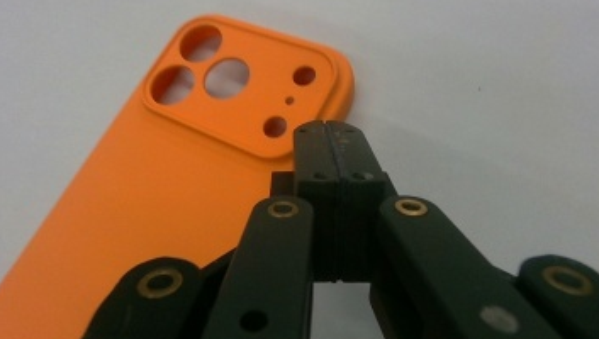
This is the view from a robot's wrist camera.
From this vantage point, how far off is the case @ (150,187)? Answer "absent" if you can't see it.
5 in
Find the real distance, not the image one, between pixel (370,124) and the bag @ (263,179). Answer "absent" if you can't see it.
absent
